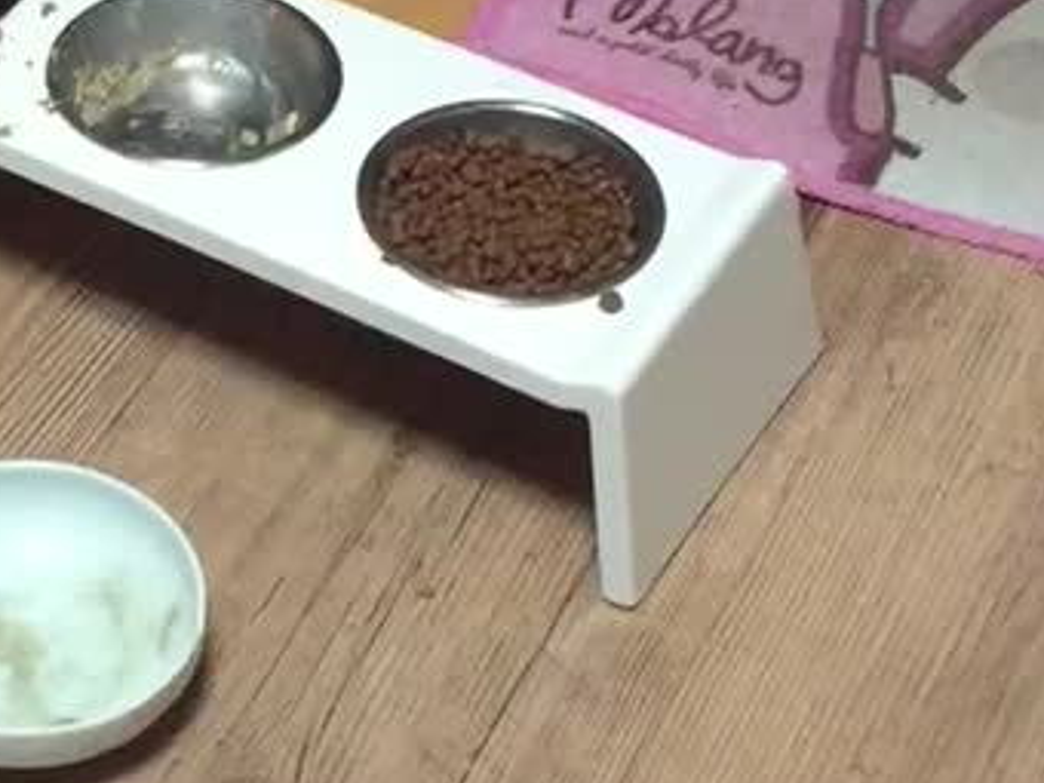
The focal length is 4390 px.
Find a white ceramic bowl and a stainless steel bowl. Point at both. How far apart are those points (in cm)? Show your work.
White ceramic bowl: at (23, 572), depth ≈ 171.0 cm
Stainless steel bowl: at (541, 139), depth ≈ 179.0 cm
Difference across the image ≈ 27.2 cm
Depth difference = 179.0 − 171.0 = 8.0 cm
Straight-line distance = √(difference across the image² + depth difference²) = √(27.2² + 8.0²) = 28.4 cm
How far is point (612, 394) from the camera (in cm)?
166.3
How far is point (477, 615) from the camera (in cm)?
171.1
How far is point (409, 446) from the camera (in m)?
1.77
